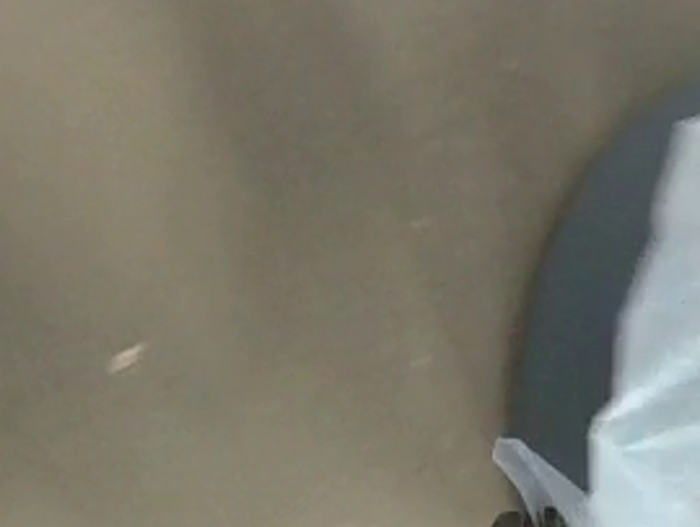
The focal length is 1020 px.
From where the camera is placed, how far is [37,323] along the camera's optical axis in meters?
0.17

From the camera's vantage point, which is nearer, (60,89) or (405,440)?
(60,89)

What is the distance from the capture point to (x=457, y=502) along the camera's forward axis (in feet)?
0.71

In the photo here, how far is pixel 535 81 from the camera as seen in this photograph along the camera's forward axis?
22.1cm

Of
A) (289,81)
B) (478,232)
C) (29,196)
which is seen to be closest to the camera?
(29,196)

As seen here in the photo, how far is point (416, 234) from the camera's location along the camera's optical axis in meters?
0.21

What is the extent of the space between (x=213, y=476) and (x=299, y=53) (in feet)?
0.25

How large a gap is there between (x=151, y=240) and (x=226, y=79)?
0.03m

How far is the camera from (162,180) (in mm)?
179

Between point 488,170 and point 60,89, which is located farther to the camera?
point 488,170

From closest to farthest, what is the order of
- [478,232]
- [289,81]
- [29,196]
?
[29,196], [289,81], [478,232]

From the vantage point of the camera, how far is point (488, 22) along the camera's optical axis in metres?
0.21

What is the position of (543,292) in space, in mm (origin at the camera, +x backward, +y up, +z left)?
(-225, -6, -43)

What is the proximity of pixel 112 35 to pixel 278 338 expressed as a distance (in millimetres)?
57

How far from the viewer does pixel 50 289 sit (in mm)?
170

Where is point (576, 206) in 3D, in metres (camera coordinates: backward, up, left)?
(-0.229, 0.013, -0.051)

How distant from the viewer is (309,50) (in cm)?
19.2

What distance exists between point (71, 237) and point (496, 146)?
8.9 centimetres

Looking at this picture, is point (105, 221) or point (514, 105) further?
point (514, 105)

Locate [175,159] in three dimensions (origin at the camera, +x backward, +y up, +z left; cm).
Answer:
(-18.0, 1.7, 2.8)

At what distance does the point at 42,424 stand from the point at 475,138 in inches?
3.95

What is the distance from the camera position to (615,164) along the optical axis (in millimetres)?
233

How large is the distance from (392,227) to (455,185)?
0.02 m
